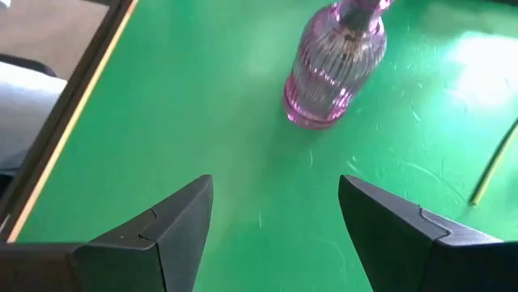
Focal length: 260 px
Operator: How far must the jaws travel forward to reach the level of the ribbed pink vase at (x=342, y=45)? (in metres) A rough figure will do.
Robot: 0.09m
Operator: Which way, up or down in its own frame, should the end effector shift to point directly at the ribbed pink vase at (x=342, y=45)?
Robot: up
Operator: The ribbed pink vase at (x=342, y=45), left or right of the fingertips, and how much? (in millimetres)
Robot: 47mm to the right
